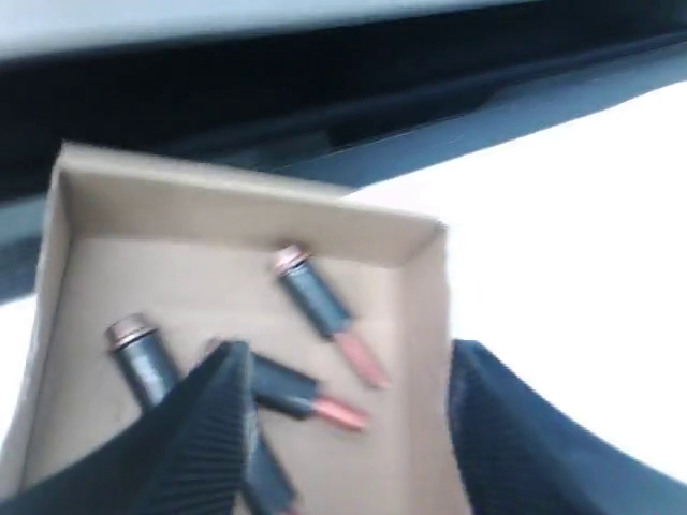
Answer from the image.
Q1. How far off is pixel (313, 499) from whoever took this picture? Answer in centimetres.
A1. 23.2 centimetres

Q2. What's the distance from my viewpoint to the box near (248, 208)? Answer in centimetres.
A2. 23.9 centimetres

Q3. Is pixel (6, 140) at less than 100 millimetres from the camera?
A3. no

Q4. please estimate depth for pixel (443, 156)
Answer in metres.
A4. 0.352 metres

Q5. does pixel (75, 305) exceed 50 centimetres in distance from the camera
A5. no

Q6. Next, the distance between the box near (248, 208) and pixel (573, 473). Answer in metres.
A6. 0.190 metres

